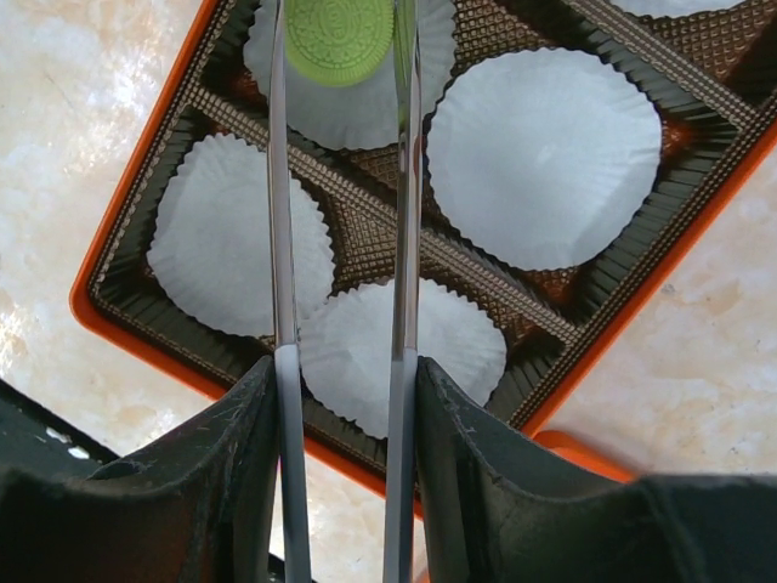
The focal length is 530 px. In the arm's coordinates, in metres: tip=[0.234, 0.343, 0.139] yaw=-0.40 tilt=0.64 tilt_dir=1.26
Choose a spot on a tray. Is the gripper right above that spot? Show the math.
Tray: pixel (727, 67)
Going straight down, the gripper lands at: (369, 288)
Offset right in the picture ≈ 0.151 m
Offset up in the picture ≈ 0.100 m
Picture right, in the arm's axes = (cos(yaw), sin(yaw)) = (cos(-0.40), sin(-0.40)) = (0.921, -0.389)
Picture up, in the arm's axes = (-sin(yaw), cos(yaw)) = (0.389, 0.921)
Move = offset right × picture right + offset up × picture up = 0.151 × (0.921, -0.389) + 0.100 × (0.389, 0.921) = (0.178, 0.033) m
New position = tip + move = (0.234, 0.343) + (0.178, 0.033) = (0.412, 0.376) m
Distance to move = √(0.178² + 0.033²) = 0.181 m
Lined up (within 0.02 m)? 0.181 ≥ 0.02, so no
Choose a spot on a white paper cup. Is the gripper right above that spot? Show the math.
White paper cup: pixel (545, 132)
Going straight down, the gripper lands at: (369, 288)
Offset right in the picture ≈ 0.078 m
Offset up in the picture ≈ 0.072 m
Picture right, in the arm's axes = (cos(yaw), sin(yaw)) = (cos(-0.40), sin(-0.40)) = (0.921, -0.389)
Picture up, in the arm's axes = (-sin(yaw), cos(yaw)) = (0.389, 0.921)
Move = offset right × picture right + offset up × picture up = 0.078 × (0.921, -0.389) + 0.072 × (0.389, 0.921) = (0.100, 0.036) m
New position = tip + move = (0.234, 0.343) + (0.100, 0.036) = (0.334, 0.379) m
Distance to move = √(0.100² + 0.036²) = 0.106 m
Lined up (within 0.02 m)? 0.106 ≥ 0.02, so no
